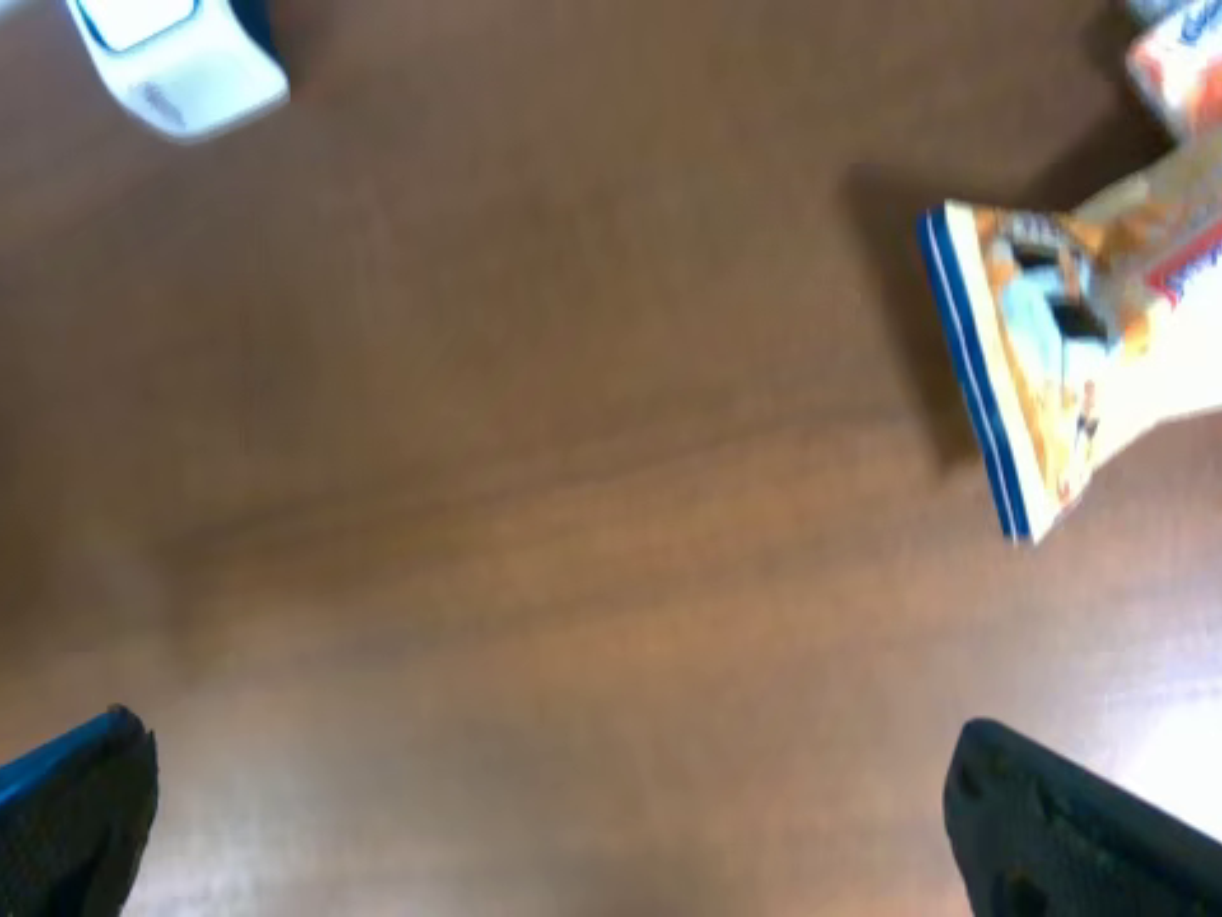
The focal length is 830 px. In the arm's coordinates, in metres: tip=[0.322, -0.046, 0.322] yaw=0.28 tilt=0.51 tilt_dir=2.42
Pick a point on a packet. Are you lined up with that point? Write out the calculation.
Packet: at (1141, 306)
Where the gripper would land: (742, 523)
Offset right in the picture ≈ 0.145 m
Offset up in the picture ≈ 0.089 m
Picture right, in the arm's axes = (cos(yaw), sin(yaw)) = (cos(0.28), sin(0.28)) = (0.961, 0.276)
Picture up, in the arm's axes = (-sin(yaw), cos(yaw)) = (-0.276, 0.961)
Move = offset right · picture right + offset up · picture up = 0.145 · (0.961, 0.276) + 0.089 · (-0.276, 0.961) = (0.115, 0.126) m
New position = tip + move = (0.322, -0.046) + (0.115, 0.126) = (0.437, 0.080) m
Length of the move = √(0.115² + 0.126²) = 0.171 m
Lined up (within 0.02 m)? 0.171 ≥ 0.02, so no
